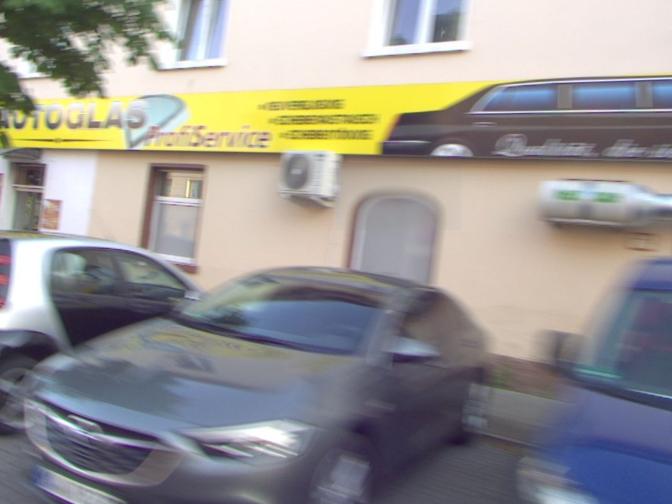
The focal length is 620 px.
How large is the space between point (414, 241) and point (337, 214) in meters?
1.28

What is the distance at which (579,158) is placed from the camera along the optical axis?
7970mm

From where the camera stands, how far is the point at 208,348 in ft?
11.8

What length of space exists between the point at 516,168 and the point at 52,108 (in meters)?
9.64

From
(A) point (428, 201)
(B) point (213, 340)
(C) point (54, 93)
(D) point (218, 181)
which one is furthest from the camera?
(C) point (54, 93)

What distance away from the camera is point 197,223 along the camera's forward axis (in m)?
11.4

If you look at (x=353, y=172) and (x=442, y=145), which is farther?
(x=353, y=172)

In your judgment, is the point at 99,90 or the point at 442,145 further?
the point at 442,145

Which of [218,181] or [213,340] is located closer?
[213,340]

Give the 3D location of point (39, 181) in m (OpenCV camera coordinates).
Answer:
(-6.61, -1.52, 13.53)

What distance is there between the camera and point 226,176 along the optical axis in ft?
35.4

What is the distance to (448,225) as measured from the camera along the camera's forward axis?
8.92 metres

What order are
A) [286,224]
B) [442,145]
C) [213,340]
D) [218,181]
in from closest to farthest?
1. [213,340]
2. [442,145]
3. [286,224]
4. [218,181]

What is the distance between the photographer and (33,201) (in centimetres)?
1473

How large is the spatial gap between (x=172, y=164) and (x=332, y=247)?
3.76m

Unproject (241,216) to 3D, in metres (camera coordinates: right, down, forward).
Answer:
(-1.64, -0.58, 10.60)

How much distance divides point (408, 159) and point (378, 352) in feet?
19.3

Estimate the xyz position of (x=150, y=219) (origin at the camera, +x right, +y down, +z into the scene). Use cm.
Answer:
(-359, -60, 1176)

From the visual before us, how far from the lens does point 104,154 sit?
12340mm

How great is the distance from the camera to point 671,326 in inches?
159

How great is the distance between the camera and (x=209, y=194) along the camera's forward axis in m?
11.0

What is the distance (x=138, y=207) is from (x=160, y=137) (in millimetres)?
1380

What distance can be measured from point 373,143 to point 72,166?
6.94 metres
